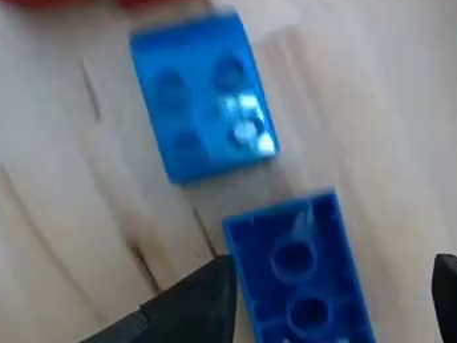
- From the camera's view, is the claim 'the long blue block near [306, 313] is not right of the square blue block near [203, 93]' mistaken?
- Yes.
- Moving a pointer leftward across the image, is the square blue block near [203, 93] reached after the long blue block near [306, 313]?
- Yes.
